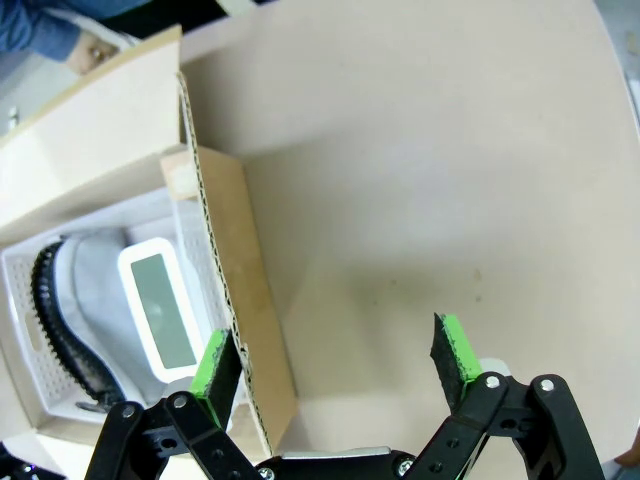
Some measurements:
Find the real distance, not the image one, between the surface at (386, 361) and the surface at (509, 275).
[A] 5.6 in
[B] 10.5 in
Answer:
A
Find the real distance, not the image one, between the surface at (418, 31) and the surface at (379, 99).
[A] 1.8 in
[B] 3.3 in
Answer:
B
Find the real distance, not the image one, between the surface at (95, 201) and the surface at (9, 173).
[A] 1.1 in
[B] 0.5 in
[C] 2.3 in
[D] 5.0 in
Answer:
D
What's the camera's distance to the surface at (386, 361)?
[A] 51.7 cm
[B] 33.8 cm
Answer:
B
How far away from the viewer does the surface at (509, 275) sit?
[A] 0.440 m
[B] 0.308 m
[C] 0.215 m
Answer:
B
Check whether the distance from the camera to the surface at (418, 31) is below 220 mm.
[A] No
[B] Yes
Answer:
A
